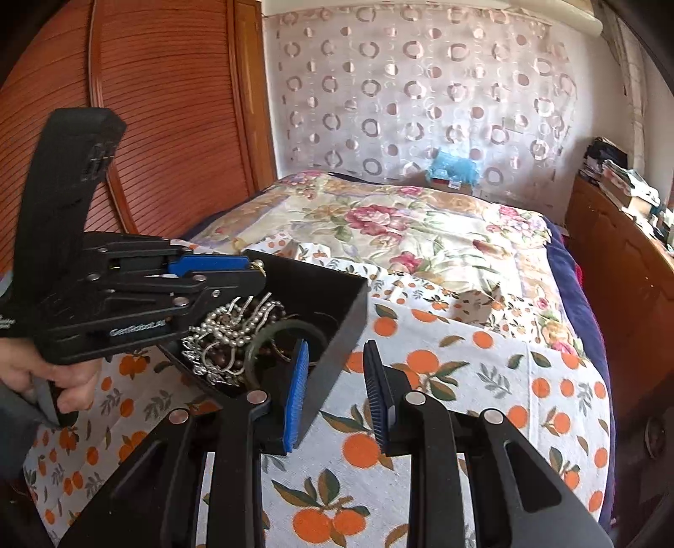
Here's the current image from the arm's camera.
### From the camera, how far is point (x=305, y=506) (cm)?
Somewhere near 12.1 cm.

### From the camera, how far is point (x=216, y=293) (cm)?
Somewhere near 13.4 cm.

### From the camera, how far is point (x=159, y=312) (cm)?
Somewhere near 8.8 cm.

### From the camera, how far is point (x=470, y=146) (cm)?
Somewhere near 146.9 cm.

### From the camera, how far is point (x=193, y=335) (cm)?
Somewhere near 18.9 cm.

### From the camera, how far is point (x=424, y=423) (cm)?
Somewhere near 6.4 cm.

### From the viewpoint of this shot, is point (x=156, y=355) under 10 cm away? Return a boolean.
false

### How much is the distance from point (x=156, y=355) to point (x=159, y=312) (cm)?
About 18.3 cm.

